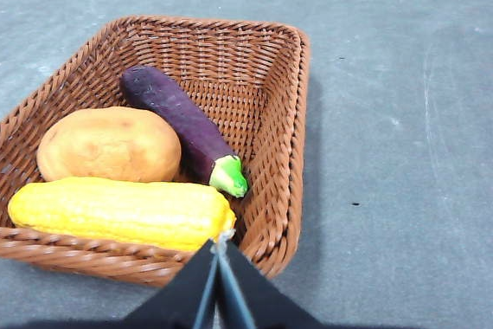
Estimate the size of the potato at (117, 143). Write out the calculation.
True size: about 8.8 cm
Opposite edges: (40, 143), (180, 144)
Size in pixels = sqrt((180 - 40)^2 + (144 - 143)^2) = 140 px
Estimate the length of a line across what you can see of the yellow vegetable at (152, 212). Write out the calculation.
True size: about 13.3 cm
Opposite edges: (10, 199), (234, 221)
Size in pixels = sqrt((234 - 10)^2 + (221 - 199)^2) = 225 px
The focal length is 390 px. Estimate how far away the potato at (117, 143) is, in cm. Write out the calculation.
Depth = focal length * true size / size in pixels = 390 * 8.8 / 140 = 24.5 cm
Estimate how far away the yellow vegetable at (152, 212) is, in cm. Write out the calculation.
Depth = focal length * true size / size in pixels = 390 * 13.3 / 225 = 23.1 cm
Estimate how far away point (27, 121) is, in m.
0.262
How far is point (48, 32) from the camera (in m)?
0.521
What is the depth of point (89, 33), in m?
0.518
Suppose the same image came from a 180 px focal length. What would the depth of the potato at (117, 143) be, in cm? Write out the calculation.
Depth = focal length * true size / size in pixels = 180 * 8.8 / 140 = 11.3 cm
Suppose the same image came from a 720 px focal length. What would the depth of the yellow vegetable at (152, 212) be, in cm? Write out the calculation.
Depth = focal length * true size / size in pixels = 720 * 13.3 / 225 = 42.6 cm
